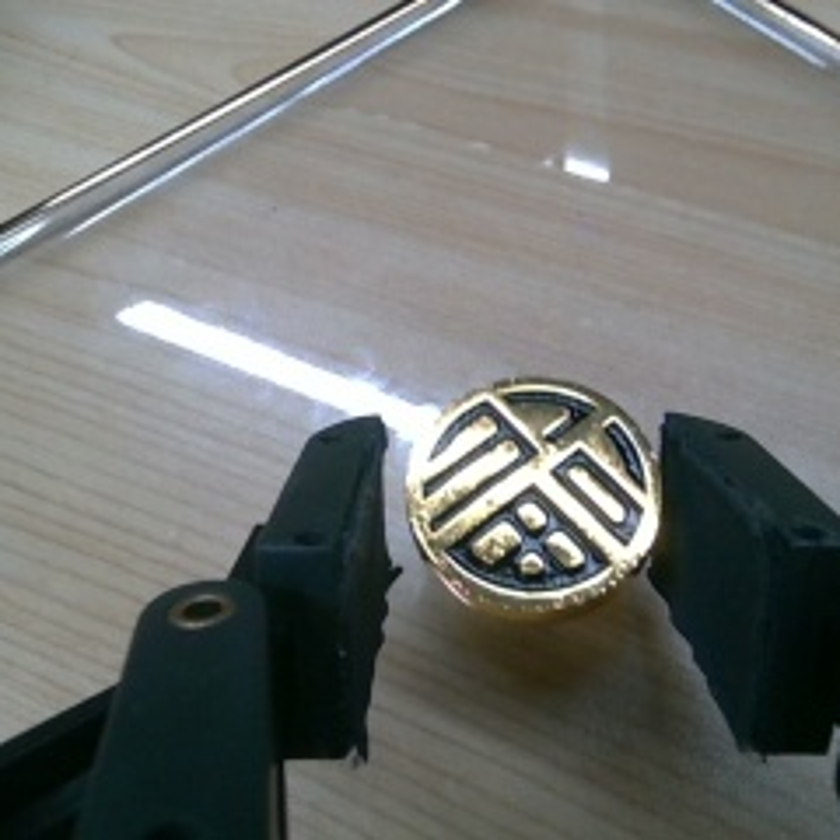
Q: Set the gripper width for the gold medallion at [533, 470]: how wide is it? Answer in a sentence.
A: Measured across, the gold medallion at [533, 470] comes to 2.9 cm.
